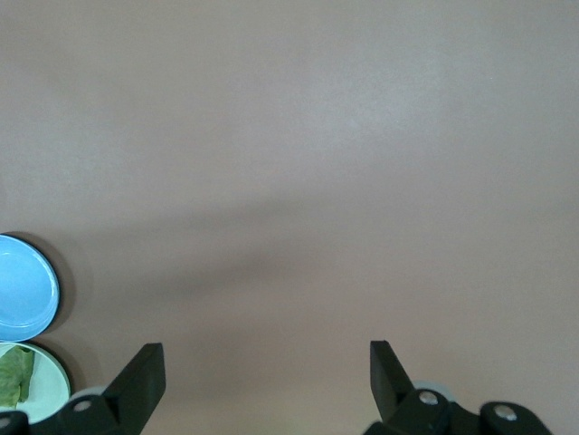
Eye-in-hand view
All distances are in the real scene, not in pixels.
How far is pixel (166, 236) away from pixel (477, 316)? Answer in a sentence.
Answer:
distance from pixel (166, 236) to pixel (477, 316) is roughly 56.1 centimeters
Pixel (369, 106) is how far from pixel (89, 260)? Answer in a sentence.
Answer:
Pixel (369, 106) lies at a distance from pixel (89, 260) of about 54.9 centimeters.
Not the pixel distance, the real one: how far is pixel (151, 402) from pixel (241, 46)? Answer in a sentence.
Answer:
Between pixel (151, 402) and pixel (241, 46), the distance is 53.0 centimeters.
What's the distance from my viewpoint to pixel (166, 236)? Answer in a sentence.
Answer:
The distance from the camera to pixel (166, 236) is 60.5 centimeters.
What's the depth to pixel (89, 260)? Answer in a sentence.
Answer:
Seen from the camera, pixel (89, 260) lies at a depth of 61.8 centimeters.
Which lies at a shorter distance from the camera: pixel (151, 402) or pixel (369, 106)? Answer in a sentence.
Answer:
Checking pixel (151, 402) against pixel (369, 106), the one with less depth is pixel (151, 402).
